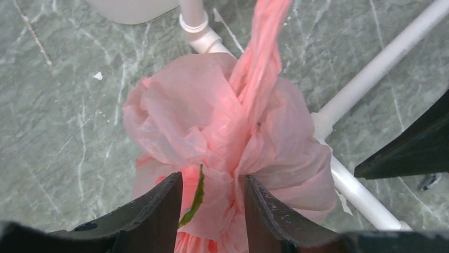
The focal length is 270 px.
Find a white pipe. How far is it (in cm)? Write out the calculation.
Position in the image: (353, 190)
Endpoints: (357, 209), (371, 193)
Apparent span = sqrt((371 - 357)**2 + (209 - 193)**2) = 21 px
Physical span ~ 2.5 cm
Distance from the camera = focal length * physical span / apparent span = 270 * 2.5 / 21 = 32.1 cm
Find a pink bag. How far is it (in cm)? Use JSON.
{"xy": [216, 114], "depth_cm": 16.4}
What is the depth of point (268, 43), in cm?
16.0
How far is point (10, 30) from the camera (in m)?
0.35
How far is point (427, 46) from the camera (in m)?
0.36
